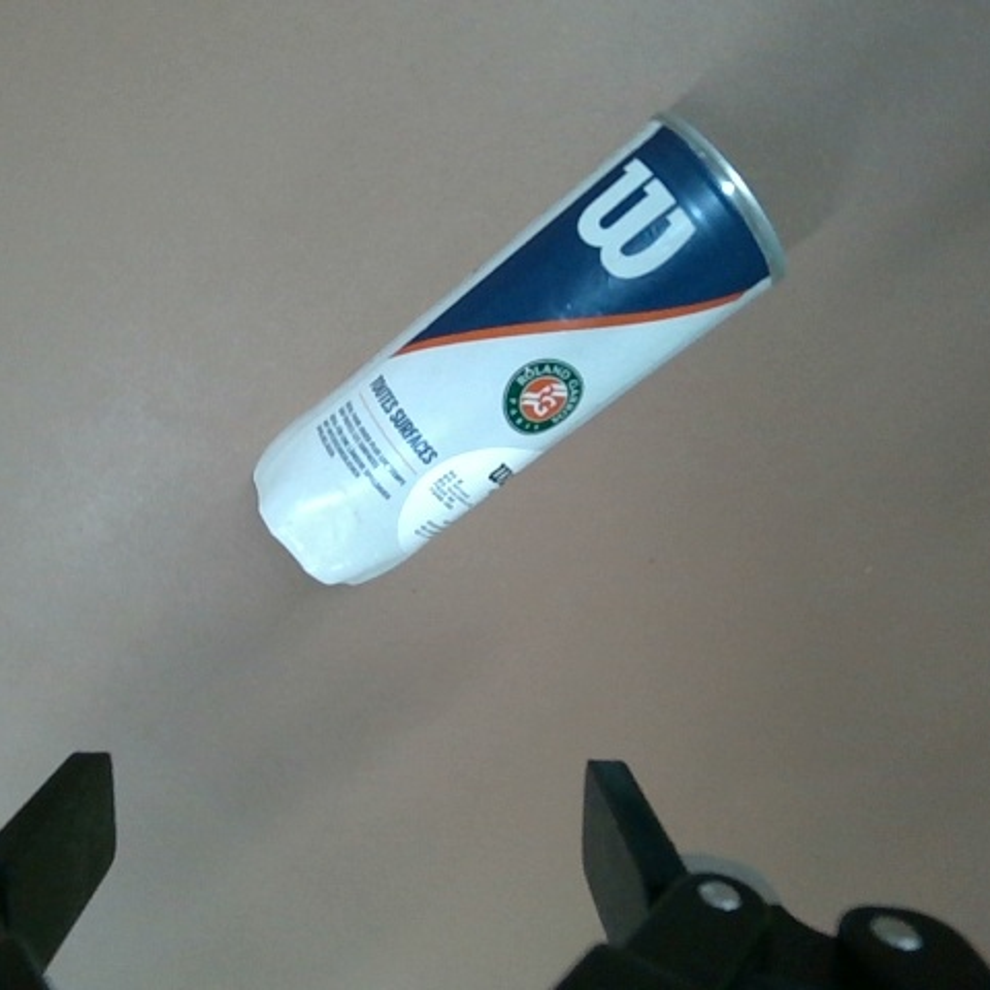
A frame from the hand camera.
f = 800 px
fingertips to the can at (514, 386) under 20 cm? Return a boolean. true
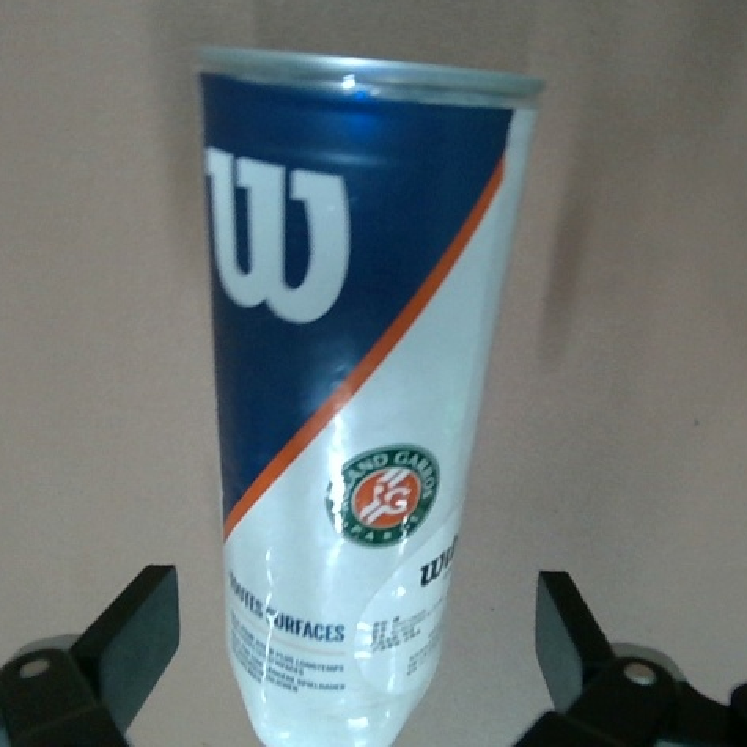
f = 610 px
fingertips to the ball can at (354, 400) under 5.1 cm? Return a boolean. false
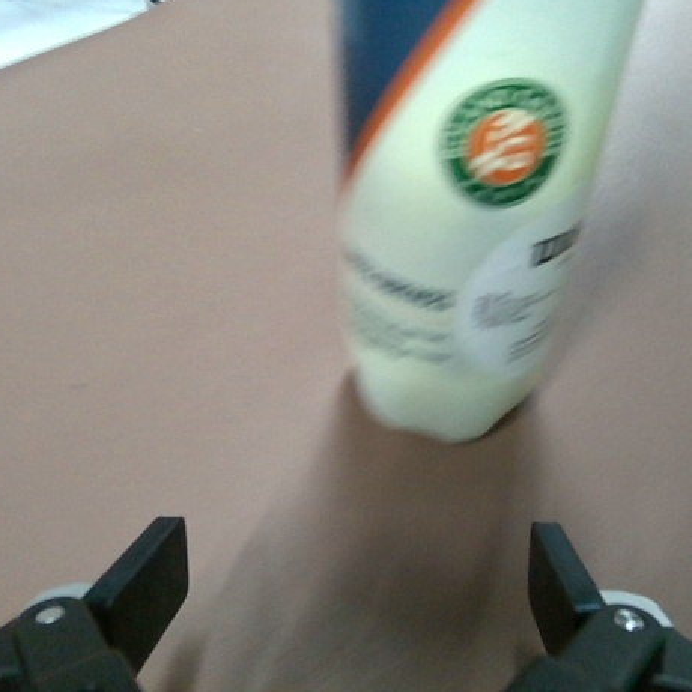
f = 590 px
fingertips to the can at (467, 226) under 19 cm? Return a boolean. true
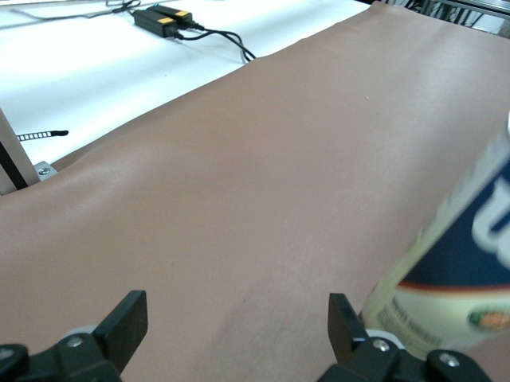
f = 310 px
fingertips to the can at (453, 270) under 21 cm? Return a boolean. true
